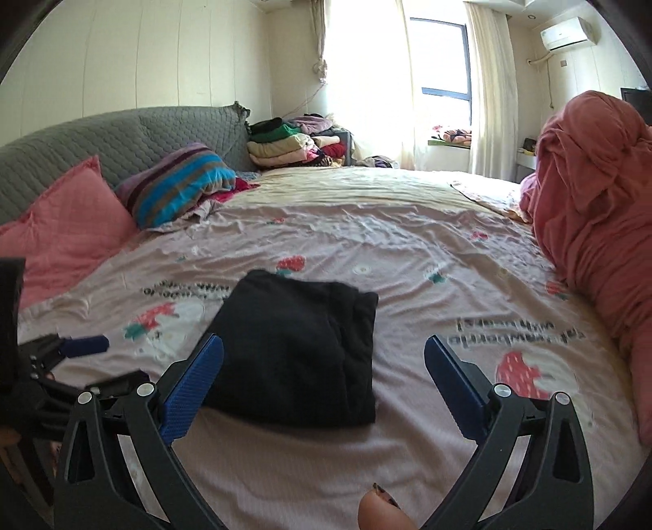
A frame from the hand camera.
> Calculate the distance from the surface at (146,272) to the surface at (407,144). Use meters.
2.751 meters or so.
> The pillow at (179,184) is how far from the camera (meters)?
0.846 meters, roughly.
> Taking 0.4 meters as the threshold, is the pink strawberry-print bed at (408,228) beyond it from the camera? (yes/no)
Yes.
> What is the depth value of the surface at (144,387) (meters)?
It's 0.061 meters away.
